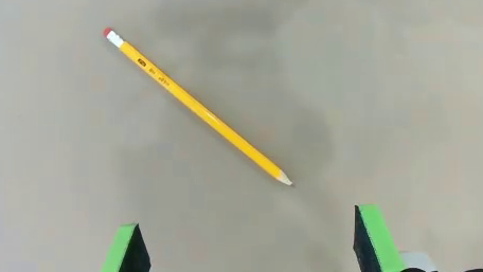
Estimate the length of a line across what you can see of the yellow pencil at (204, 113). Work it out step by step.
Physical size ≈ 18.5 cm
Edge pixels: (105, 31), (290, 185)
Size in pixels = sqrt((290 - 105)^2 + (185 - 31)^2) = 241 px
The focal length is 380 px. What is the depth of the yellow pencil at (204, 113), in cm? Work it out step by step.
Distance from the camera = focal length * physical size / size in pixels = 380 * 18.5 / 241 = 29.2 cm
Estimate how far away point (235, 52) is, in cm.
28.4
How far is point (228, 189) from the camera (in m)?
0.295
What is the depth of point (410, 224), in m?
0.305
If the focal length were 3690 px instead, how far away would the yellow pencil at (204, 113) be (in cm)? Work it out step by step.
Distance from the camera = focal length * physical size / size in pixels = 3690 * 18.5 / 241 = 283.3 cm
